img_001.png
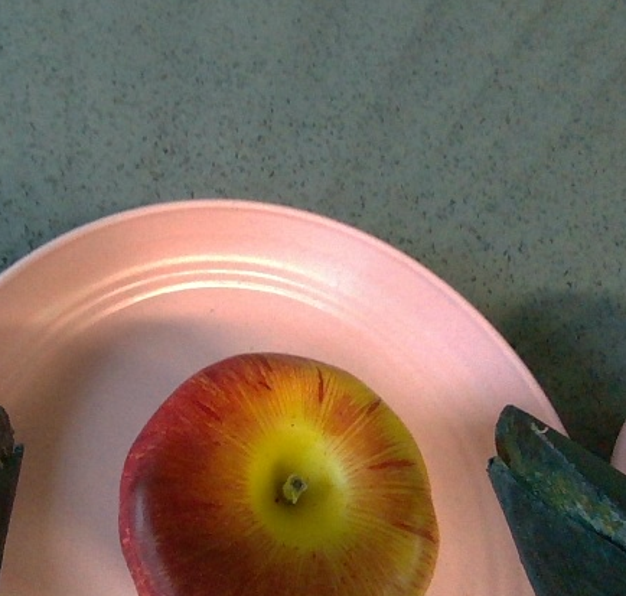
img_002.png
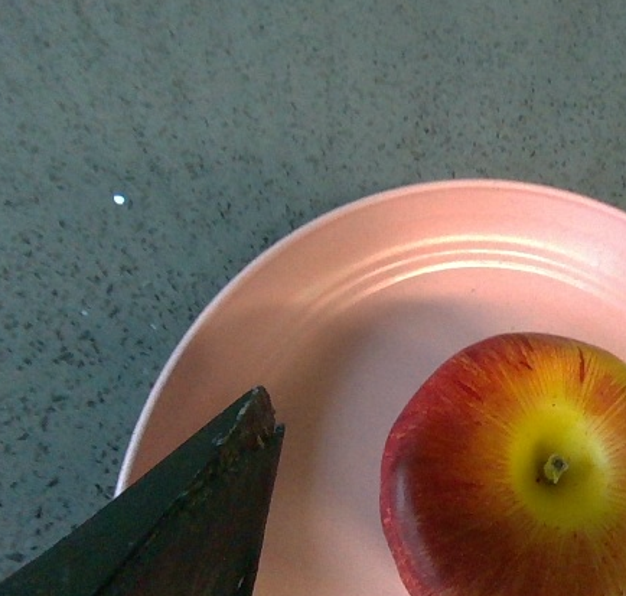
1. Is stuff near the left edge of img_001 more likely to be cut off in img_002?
no
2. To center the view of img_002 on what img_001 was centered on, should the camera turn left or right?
right
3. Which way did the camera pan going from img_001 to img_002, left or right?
left
